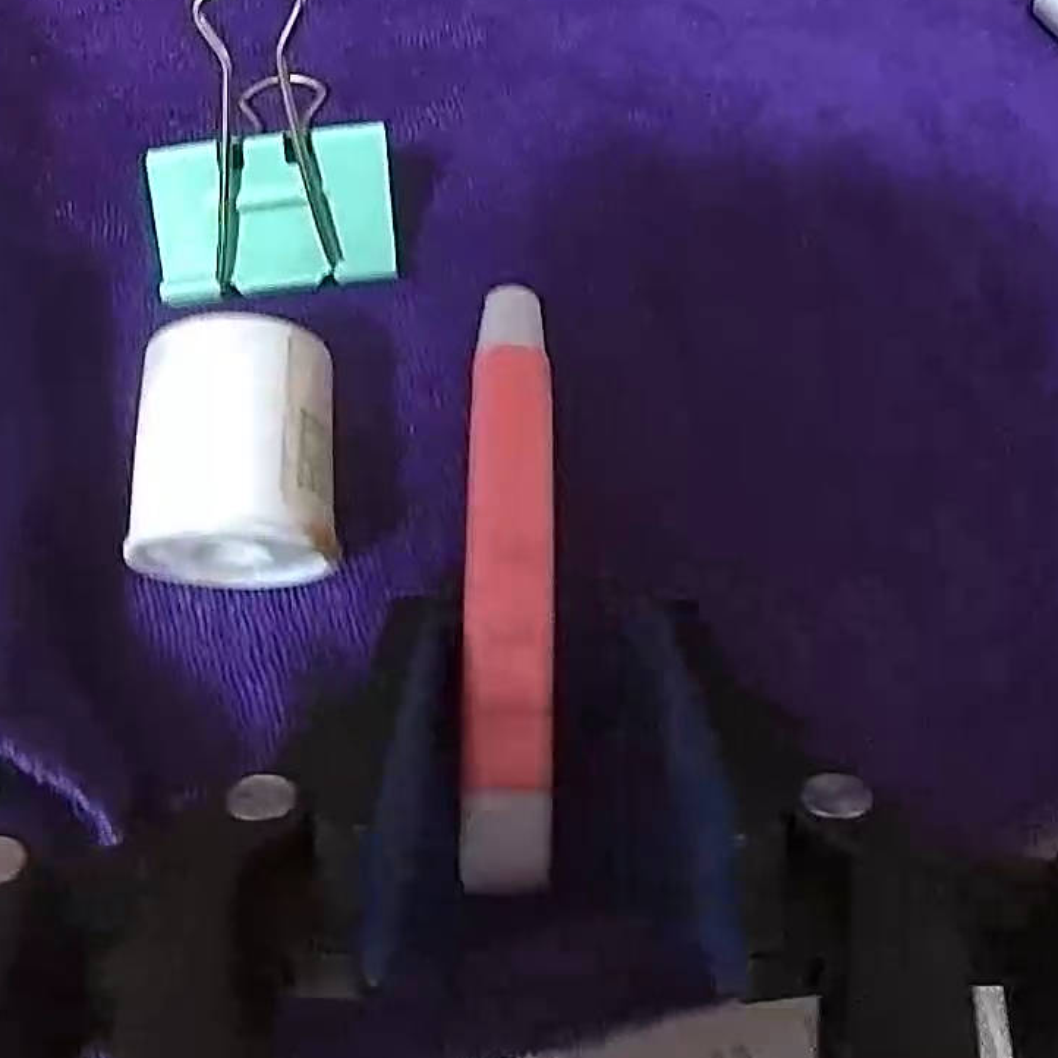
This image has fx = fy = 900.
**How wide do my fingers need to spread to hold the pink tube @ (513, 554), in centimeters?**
around 1.2 cm

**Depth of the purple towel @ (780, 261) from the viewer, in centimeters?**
around 16.1 cm

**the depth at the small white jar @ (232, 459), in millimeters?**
around 108 mm

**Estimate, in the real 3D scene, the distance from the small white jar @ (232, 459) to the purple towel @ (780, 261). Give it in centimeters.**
around 10.4 cm

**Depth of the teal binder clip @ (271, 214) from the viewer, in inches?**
around 5.6 in

